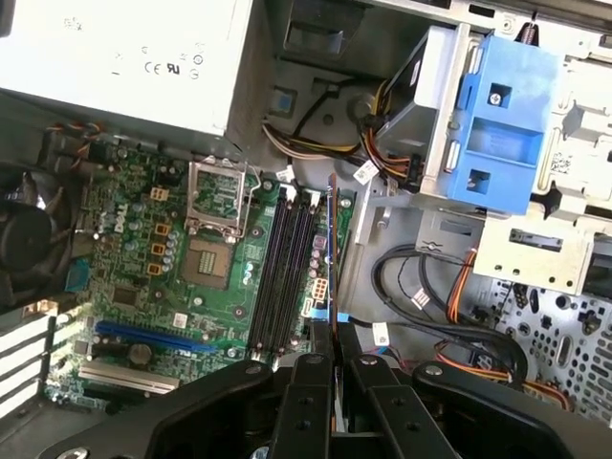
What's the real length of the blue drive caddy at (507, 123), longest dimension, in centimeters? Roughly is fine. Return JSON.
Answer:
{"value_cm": 8}
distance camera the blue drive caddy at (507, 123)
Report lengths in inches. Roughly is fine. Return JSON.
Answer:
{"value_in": 7}
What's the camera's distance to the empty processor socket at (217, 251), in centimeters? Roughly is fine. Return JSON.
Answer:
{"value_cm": 34}
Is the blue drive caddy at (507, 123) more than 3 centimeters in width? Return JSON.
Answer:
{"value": true}
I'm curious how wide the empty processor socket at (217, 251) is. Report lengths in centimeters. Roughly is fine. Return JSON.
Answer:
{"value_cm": 4}
